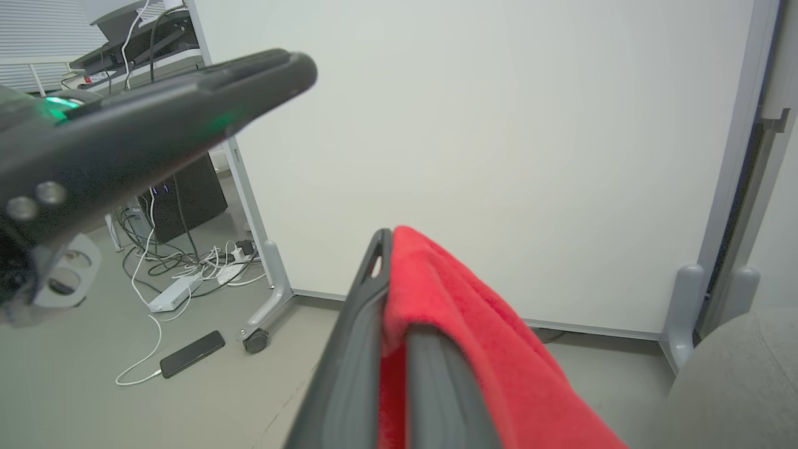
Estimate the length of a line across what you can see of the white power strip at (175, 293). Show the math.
Real size ~ 20.9 cm
Endpoints: (155, 311), (199, 273)
Size in pixels = sqrt((199 - 155)**2 + (311 - 273)**2) = 58 px
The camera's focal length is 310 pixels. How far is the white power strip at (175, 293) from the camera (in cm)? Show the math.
Depth = focal length * real size / size in pixels = 310 * 20.9 / 58 = 111.7 cm
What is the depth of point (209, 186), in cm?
203.0
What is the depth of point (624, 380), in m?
0.597
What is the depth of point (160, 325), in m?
0.995
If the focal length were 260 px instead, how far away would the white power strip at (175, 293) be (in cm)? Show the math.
Depth = focal length * real size / size in pixels = 260 * 20.9 / 58 = 93.7 cm
